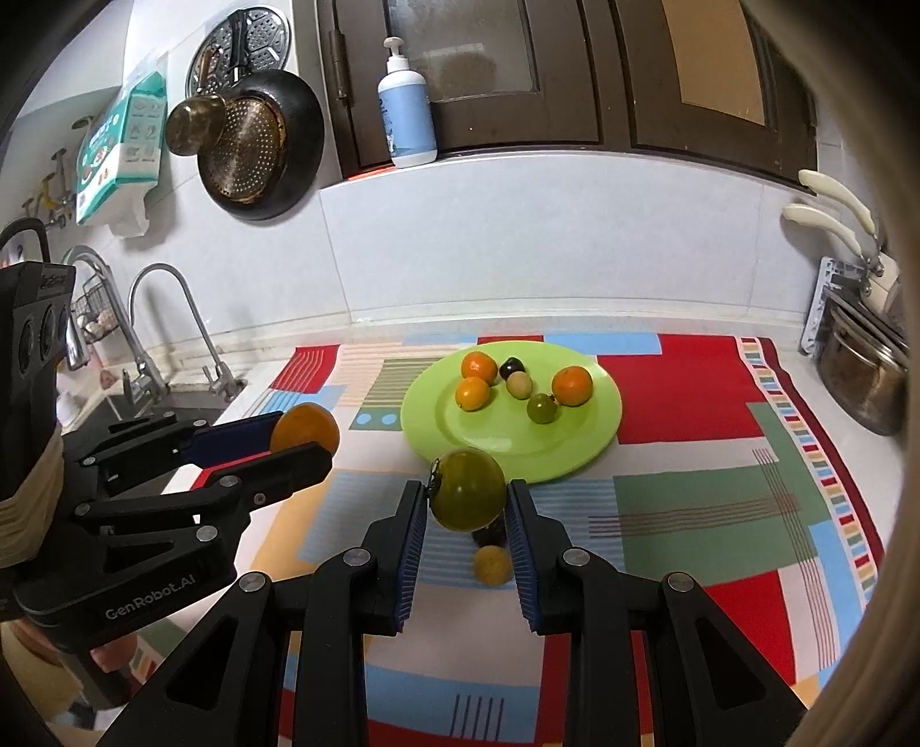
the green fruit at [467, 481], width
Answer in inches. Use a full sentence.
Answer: Edge to edge, the green fruit at [467, 481] spans 1.0 inches.
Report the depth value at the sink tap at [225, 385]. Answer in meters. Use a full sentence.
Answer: The distance between the lens and the sink tap at [225, 385] is 0.483 meters.
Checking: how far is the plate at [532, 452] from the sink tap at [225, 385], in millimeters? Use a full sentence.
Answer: Measured in 3D, the distance from the plate at [532, 452] to the sink tap at [225, 385] is 490 millimeters.
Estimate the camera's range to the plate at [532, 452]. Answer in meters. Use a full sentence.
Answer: Measured from the camera, the plate at [532, 452] is 0.306 meters away.
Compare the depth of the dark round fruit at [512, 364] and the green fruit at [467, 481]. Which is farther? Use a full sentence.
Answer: Of the dark round fruit at [512, 364] and the green fruit at [467, 481], the more remote from the camera is the dark round fruit.
